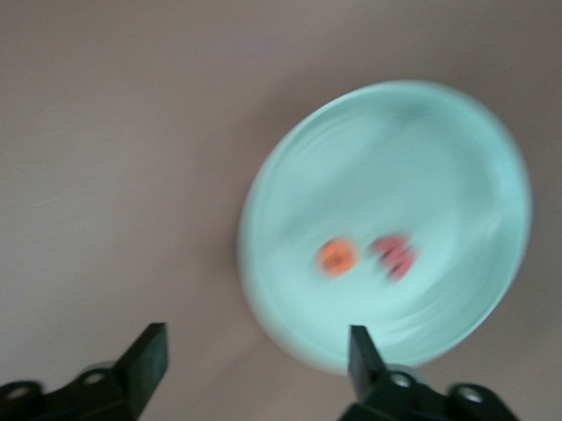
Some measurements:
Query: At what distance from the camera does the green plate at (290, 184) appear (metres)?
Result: 0.231 m
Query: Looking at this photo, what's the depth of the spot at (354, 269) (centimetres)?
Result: 25.2 cm
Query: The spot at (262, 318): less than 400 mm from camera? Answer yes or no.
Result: yes
